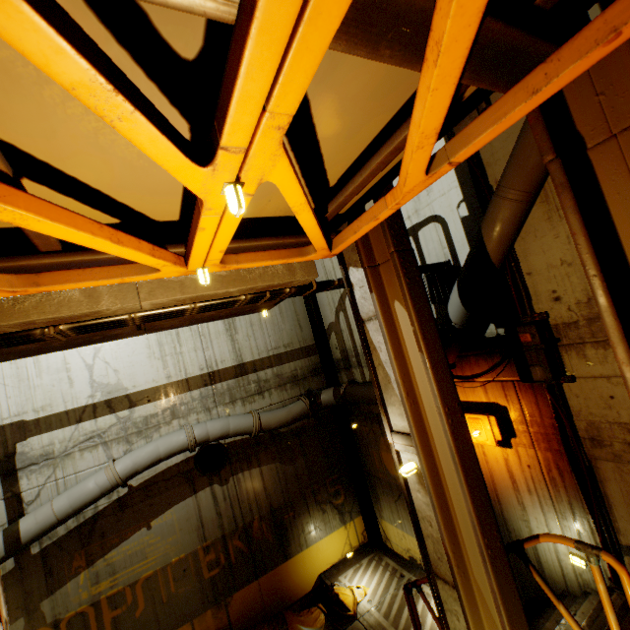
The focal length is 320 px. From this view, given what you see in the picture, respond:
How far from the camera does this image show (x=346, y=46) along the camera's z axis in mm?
971

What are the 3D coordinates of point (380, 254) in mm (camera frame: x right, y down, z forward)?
(684, -632, 3291)

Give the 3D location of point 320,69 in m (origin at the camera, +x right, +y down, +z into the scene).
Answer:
(0.02, -1.04, 1.34)

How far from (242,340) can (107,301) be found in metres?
6.36

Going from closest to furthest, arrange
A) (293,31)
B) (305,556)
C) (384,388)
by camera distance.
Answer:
1. (293,31)
2. (384,388)
3. (305,556)

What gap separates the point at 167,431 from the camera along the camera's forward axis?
7898 mm

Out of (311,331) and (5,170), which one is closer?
(5,170)

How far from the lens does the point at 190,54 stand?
44.6 inches

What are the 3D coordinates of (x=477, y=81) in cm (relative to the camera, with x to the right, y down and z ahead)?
(66, -95, 128)

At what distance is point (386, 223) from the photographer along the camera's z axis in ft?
9.59

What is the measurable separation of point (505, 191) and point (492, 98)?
5.10 ft

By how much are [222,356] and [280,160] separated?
8153mm

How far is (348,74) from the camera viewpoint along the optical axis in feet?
4.61

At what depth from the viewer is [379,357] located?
3736 mm

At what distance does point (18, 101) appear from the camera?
1.14m

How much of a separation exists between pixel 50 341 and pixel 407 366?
3923 millimetres

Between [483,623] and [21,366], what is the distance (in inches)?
360

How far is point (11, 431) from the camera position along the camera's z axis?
21.8 feet

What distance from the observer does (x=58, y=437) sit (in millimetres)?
6953

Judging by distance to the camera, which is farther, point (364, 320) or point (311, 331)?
point (311, 331)

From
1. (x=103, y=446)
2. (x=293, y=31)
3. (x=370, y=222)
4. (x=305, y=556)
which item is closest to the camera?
(x=293, y=31)

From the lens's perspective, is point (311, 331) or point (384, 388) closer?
point (384, 388)

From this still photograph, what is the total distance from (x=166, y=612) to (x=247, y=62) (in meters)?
10.3
